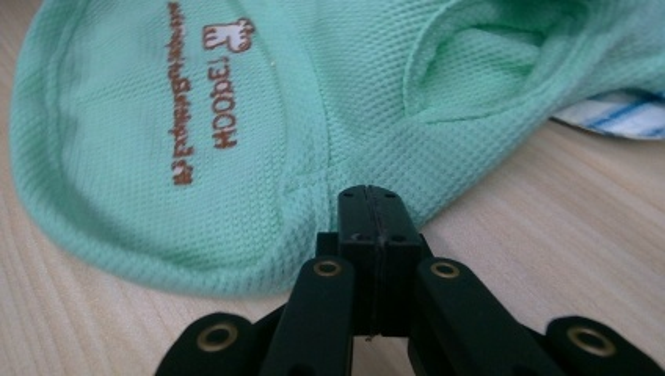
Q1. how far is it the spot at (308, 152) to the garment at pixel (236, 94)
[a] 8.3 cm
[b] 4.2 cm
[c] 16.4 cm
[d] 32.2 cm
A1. b

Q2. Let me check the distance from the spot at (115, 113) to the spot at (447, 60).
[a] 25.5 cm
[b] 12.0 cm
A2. b

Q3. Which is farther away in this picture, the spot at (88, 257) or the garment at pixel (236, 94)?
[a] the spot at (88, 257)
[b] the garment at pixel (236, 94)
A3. b

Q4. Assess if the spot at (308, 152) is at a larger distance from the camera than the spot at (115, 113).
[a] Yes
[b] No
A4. b

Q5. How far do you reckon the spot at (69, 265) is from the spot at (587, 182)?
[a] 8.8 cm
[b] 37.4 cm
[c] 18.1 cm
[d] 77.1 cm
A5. c

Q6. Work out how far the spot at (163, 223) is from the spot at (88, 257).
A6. 2.5 cm.

